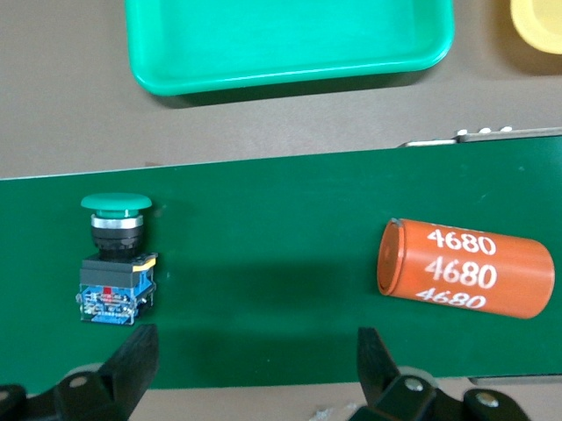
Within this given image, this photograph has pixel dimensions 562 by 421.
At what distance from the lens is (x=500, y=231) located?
0.213m

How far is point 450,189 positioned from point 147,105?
0.251 metres

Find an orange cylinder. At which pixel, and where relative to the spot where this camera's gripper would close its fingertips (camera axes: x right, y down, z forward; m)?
(466, 267), offset (0.109, -0.030, 0.017)

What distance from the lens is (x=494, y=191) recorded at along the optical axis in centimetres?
21.3

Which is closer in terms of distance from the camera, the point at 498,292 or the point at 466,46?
the point at 498,292

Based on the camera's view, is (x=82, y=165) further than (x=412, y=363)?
Yes

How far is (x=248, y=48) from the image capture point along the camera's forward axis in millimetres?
288

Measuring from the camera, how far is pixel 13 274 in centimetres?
23.2

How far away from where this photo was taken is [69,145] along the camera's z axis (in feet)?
0.987

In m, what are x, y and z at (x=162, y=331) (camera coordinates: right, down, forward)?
(-0.081, 0.080, 0.226)

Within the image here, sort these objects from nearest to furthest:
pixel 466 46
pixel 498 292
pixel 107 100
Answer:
pixel 498 292 → pixel 466 46 → pixel 107 100

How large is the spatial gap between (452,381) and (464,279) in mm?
156

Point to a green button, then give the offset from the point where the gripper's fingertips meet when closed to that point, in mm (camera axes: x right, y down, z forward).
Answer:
(118, 258), offset (-89, -32, 41)

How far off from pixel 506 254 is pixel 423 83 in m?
0.162

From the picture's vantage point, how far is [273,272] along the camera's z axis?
221 millimetres

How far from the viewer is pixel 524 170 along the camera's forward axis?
0.211m

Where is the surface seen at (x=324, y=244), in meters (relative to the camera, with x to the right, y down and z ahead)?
(0.026, 0.021, 0.219)

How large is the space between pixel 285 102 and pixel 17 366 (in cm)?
27.8

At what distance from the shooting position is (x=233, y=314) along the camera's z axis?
8.78 inches
